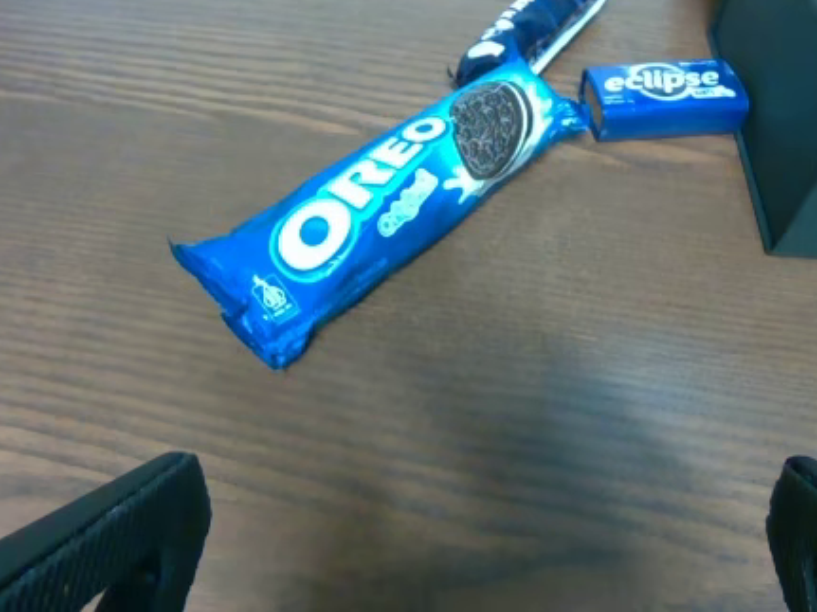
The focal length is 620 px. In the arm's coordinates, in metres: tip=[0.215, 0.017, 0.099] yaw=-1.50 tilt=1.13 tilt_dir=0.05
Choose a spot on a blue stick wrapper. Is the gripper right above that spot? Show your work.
Blue stick wrapper: pixel (309, 254)
Spot straight below the gripper: below the picture
Gap right in the picture ≈ -0.058 m
Gap up in the picture ≈ 0.106 m
Picture right, in the arm's axes = (cos(yaw), sin(yaw)) = (cos(-1.50), sin(-1.50)) = (0.071, -0.997)
Picture up, in the arm's axes = (-sin(yaw), cos(yaw)) = (0.997, 0.071)
Move = gap right × picture right + gap up × picture up = -0.058 × (0.071, -0.997) + 0.106 × (0.997, 0.071) = (0.102, 0.065) m
Target = tip + move = (0.215, 0.017) + (0.102, 0.065) = (0.317, 0.082) m
Length of the move = √(0.102² + 0.065²) = 0.121 m
Lined up (within 0.02 m)? 0.121 ≥ 0.02, so no
